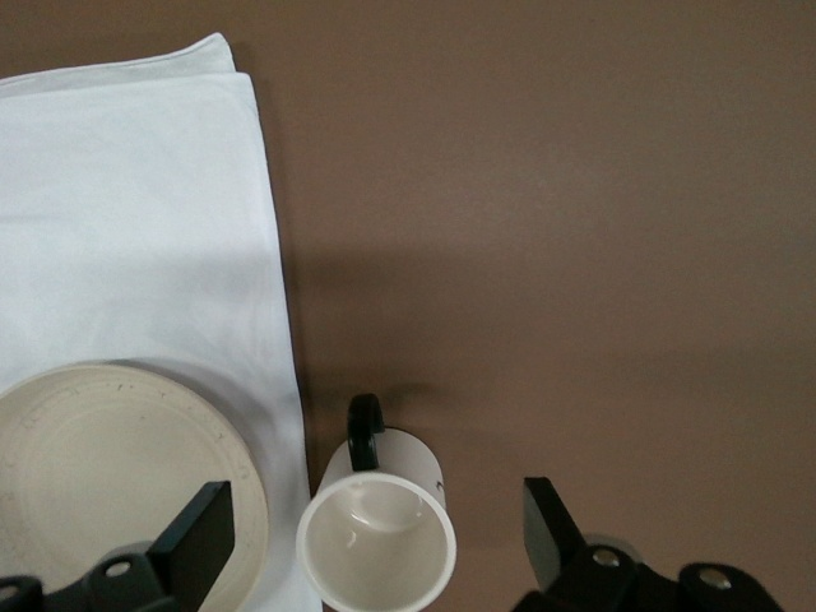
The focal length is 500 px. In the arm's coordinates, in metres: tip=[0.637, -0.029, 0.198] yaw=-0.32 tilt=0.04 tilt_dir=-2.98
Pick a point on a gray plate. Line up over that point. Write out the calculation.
Gray plate: at (103, 460)
Spot straight below the gripper: (402, 354)
Gap right in the image ≈ -0.226 m
Gap up in the image ≈ -0.079 m
Image right, in the arm's axes = (cos(yaw), sin(yaw)) = (cos(-0.32), sin(-0.32)) = (0.949, -0.315)
Image up, in the arm's axes = (-sin(yaw), cos(yaw)) = (0.315, 0.949)
Move = gap right * image right + gap up * image up = -0.226 * (0.949, -0.315) + (-0.079) * (0.315, 0.949) = (-0.239, -0.004) m
Target = tip + move = (0.637, -0.029) + (-0.239, -0.004) = (0.398, -0.033) m
Distance to move = sqrt((-0.239)^2 + (-0.004)^2) = 0.239 m
Already lined up (within 0.02 m)? 0.239 >= 0.02, so no
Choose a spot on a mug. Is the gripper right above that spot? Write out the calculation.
Mug: at (376, 550)
Spot straight below the gripper: (402, 354)
Gap right in the image ≈ -0.020 m
Gap up in the image ≈ -0.139 m
Image right, in the arm's axes = (cos(yaw), sin(yaw)) = (cos(-0.32), sin(-0.32)) = (0.949, -0.315)
Image up, in the arm's axes = (-sin(yaw), cos(yaw)) = (0.315, 0.949)
Move = gap right * image right + gap up * image up = -0.020 * (0.949, -0.315) + (-0.139) * (0.315, 0.949) = (-0.063, -0.126) m
Target = tip + move = (0.637, -0.029) + (-0.063, -0.126) = (0.574, -0.155) m
Distance to move = sqrt((-0.063)^2 + (-0.126)^2) = 0.141 m
Lined up (within 0.02 m)? 0.141 >= 0.02, so no
